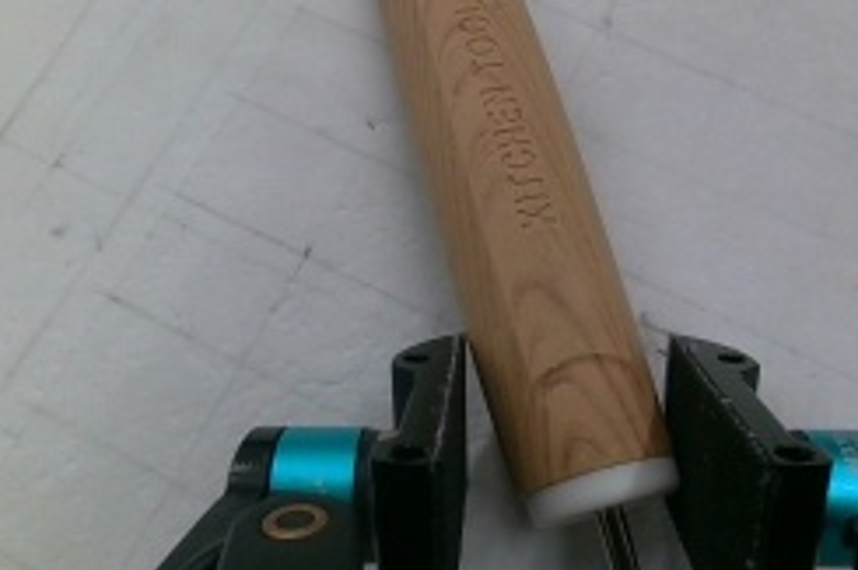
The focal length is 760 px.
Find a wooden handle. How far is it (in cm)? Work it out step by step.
Pixel: (551, 333)
Opposite edges: (447, 239), (595, 195)
Size in the image = √((595 - 447)² + (239 - 195)²) = 154 px
Actual size ≈ 2.1 cm
Depth = focal length · actual size / size in the image = 760 · 2.1 / 154 = 10.4 cm
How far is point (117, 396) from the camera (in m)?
0.115
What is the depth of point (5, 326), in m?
0.117
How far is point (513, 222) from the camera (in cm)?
10.1
